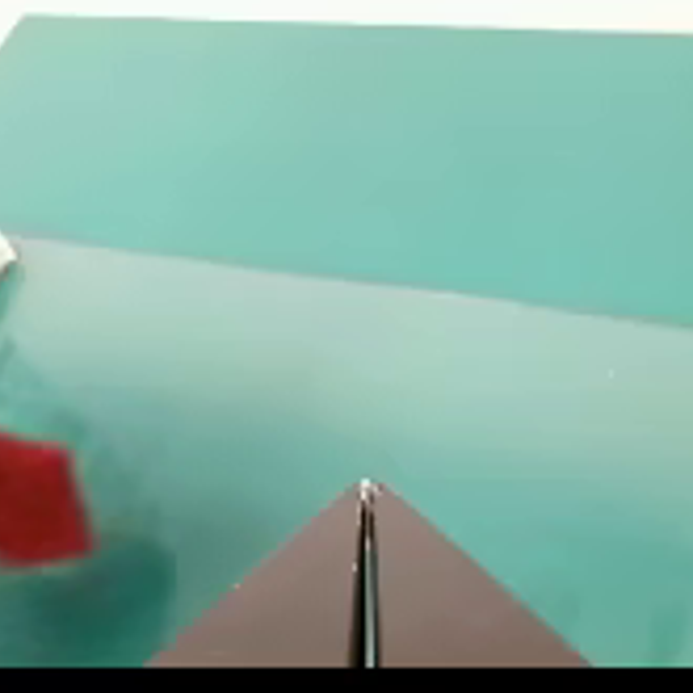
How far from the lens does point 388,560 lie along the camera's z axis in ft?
0.45

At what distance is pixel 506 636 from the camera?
0.368ft

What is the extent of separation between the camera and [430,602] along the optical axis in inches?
4.79

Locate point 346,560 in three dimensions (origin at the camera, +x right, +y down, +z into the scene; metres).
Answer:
(0.000, 0.030, 0.133)

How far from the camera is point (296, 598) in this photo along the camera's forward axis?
0.393 ft

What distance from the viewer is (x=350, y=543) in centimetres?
13.9

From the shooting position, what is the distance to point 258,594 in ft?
0.40

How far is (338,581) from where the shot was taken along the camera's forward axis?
0.412 ft

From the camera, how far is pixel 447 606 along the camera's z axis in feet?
0.39

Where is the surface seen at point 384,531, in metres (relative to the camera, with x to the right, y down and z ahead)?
(0.006, 0.028, 0.146)

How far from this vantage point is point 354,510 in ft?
0.51
